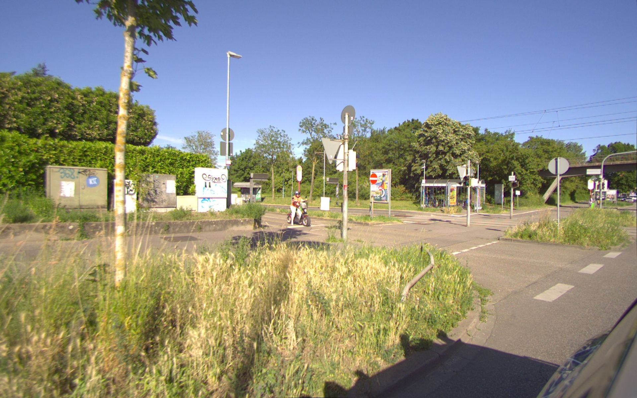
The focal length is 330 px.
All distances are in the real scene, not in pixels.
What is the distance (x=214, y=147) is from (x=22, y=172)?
55.9 metres

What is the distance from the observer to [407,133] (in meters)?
46.0

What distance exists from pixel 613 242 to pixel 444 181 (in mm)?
23442

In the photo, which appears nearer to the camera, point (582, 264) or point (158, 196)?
point (582, 264)

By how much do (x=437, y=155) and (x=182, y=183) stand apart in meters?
31.5

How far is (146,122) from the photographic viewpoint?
12.4 meters

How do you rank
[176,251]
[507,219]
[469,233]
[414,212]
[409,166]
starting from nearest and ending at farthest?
1. [176,251]
2. [469,233]
3. [507,219]
4. [414,212]
5. [409,166]

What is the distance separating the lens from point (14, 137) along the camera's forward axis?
8819 millimetres

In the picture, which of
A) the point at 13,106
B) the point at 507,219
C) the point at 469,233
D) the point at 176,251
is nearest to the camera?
the point at 176,251

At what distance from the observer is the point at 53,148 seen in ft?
30.6

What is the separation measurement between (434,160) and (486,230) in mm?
24257

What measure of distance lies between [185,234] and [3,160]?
4836 millimetres

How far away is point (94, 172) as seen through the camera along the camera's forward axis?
9.73 metres

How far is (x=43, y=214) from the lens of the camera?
26.4 feet

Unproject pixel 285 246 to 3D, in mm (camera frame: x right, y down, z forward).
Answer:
(-752, 1287, 8574)

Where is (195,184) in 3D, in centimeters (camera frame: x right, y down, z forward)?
(-438, -36, 1218)

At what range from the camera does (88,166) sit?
399 inches

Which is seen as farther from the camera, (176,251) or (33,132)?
(33,132)

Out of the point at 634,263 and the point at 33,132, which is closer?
the point at 634,263

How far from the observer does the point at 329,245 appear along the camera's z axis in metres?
9.29

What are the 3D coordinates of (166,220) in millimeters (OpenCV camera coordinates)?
(-4354, 702, 9695)

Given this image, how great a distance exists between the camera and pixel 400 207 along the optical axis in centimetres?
3177

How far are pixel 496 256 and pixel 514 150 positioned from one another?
120ft
